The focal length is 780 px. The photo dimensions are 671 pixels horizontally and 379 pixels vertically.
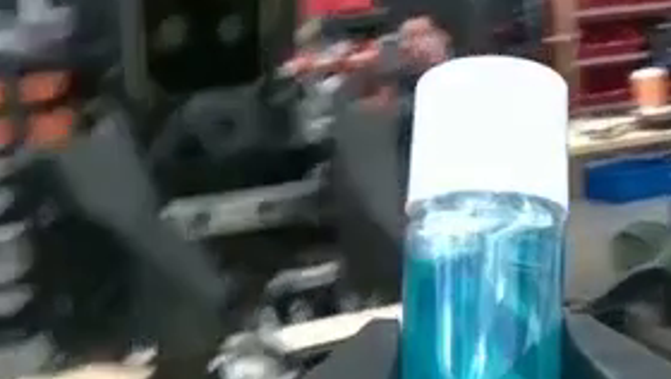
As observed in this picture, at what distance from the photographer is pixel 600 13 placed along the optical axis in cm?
454.3

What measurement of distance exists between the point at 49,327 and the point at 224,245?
5.6 cm

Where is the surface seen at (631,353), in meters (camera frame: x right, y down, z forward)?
(0.035, 0.019, 0.088)

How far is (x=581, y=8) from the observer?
15.007ft

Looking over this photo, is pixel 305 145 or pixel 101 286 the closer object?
pixel 101 286

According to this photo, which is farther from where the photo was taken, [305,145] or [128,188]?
[305,145]

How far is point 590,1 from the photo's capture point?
4.57 m

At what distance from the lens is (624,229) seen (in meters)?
3.12

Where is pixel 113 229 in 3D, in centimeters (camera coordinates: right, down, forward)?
(-5.2, 1.0, 19.0)

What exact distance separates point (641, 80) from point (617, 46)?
1.70m

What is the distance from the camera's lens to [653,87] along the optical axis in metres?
2.76

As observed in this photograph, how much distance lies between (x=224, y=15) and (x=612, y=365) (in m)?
0.19

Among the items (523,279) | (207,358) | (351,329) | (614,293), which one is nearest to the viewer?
(523,279)

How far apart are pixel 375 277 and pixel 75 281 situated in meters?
0.08

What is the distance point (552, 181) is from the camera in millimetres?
100

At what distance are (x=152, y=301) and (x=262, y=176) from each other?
72mm

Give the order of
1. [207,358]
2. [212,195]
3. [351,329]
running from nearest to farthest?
[212,195] → [207,358] → [351,329]

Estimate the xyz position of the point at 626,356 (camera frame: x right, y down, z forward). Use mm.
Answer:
(34, 19, 87)

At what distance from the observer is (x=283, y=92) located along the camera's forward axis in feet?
0.85

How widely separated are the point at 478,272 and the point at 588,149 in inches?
91.09

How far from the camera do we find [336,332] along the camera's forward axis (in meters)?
0.73

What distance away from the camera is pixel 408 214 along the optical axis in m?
0.10

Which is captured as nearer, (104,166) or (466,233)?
(466,233)
